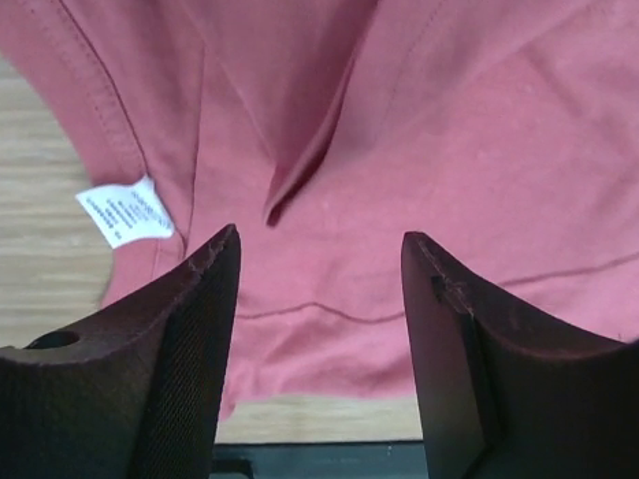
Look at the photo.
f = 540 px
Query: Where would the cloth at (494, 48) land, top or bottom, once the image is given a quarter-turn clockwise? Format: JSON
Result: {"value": "bottom"}
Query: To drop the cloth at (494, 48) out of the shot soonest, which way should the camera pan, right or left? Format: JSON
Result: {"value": "left"}
